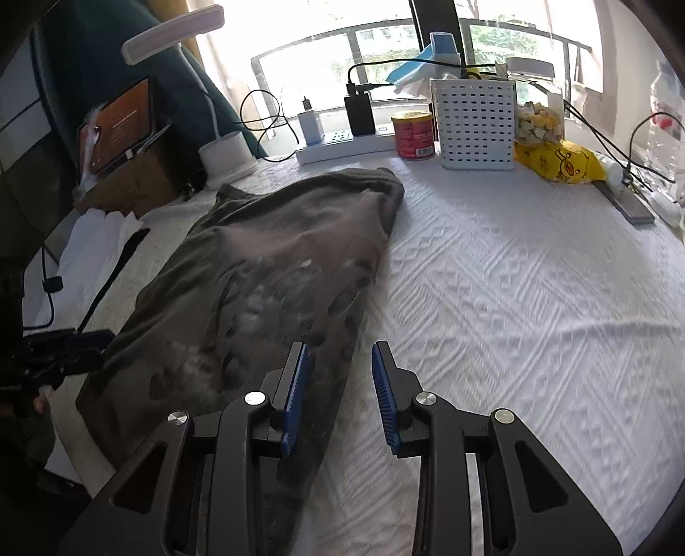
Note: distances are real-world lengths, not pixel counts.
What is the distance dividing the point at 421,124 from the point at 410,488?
35.7 cm

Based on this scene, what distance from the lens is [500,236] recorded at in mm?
193

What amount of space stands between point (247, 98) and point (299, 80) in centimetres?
41.3

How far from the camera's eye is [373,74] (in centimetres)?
144.6

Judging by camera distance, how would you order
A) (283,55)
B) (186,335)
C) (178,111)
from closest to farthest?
(186,335), (178,111), (283,55)

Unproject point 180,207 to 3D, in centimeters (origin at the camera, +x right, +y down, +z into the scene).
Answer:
(-27.3, -12.3, 39.0)

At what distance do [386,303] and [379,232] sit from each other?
0.061m

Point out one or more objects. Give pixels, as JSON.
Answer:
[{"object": "windows", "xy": [385, 56]}]

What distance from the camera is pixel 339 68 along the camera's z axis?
1450 millimetres

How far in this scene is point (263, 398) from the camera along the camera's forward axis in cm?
7.8

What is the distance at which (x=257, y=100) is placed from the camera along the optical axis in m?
1.639

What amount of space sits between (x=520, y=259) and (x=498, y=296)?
0.044m

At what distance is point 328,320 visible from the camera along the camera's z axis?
0.504 feet

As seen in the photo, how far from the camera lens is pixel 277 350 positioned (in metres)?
0.147

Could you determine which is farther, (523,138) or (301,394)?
(523,138)

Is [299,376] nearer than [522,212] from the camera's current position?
Yes

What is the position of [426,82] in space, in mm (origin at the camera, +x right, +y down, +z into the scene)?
(111, -246, 253)

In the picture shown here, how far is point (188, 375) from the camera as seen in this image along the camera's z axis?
0.494 ft
